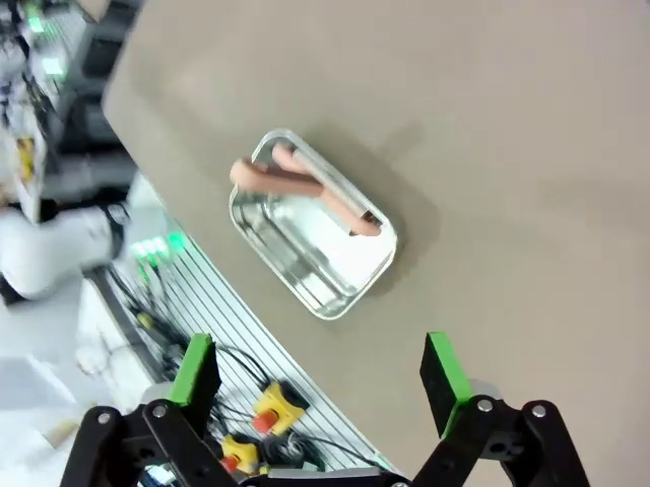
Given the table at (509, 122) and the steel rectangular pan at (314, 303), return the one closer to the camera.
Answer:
table
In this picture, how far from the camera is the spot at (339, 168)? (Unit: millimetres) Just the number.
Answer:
395
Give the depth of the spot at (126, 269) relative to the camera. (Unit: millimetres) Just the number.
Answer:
755
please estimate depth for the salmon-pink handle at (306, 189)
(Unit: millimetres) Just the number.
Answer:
323
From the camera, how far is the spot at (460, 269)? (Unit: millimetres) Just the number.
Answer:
345
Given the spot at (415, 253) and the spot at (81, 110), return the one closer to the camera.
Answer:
spot at (415, 253)
